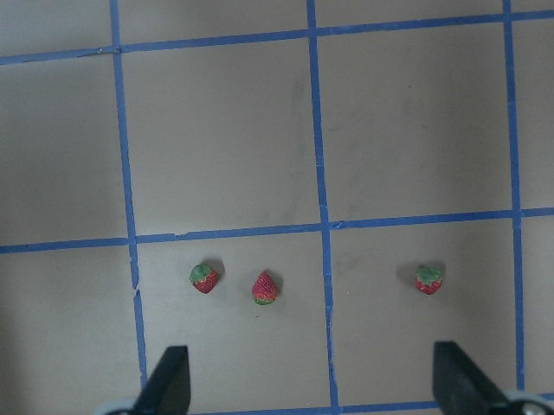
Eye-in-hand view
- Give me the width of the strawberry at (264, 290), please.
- ~1.2in.
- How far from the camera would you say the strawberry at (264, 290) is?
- ~19.0in.
